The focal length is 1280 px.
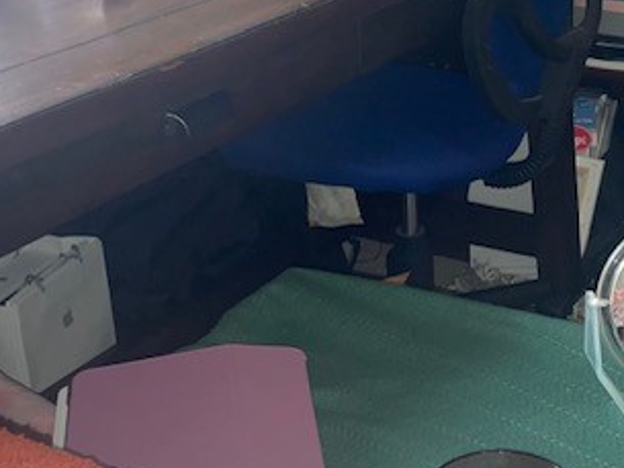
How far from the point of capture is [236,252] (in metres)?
2.33

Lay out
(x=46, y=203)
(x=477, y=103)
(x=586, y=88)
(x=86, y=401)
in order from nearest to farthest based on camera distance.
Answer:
(x=46, y=203) < (x=86, y=401) < (x=477, y=103) < (x=586, y=88)

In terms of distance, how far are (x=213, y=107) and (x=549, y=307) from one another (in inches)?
37.0

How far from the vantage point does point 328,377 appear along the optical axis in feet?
4.48

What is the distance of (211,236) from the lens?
2257mm

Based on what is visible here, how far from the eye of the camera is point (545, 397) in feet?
4.13

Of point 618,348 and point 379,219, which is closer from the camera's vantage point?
point 618,348

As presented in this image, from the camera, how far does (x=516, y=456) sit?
39.2 inches

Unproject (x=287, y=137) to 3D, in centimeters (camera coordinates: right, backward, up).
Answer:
(-3, -182, 13)

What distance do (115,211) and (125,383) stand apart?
0.77 metres

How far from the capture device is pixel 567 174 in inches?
78.9

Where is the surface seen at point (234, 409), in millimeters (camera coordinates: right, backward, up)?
(-80, -1311, -180)

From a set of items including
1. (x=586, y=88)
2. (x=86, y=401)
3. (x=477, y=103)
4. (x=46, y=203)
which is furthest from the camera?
(x=586, y=88)

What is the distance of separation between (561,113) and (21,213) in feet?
3.12

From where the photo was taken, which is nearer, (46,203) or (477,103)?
(46,203)

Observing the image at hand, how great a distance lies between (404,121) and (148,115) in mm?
757

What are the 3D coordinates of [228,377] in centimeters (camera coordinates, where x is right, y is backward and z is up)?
(-9, -136, -15)

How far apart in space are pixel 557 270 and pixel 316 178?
49cm

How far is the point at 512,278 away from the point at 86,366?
0.88m

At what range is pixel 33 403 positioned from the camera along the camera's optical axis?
152cm

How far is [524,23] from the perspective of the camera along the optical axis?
1.65 metres

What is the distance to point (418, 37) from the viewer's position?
1.63 meters

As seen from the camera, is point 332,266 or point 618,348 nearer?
point 618,348
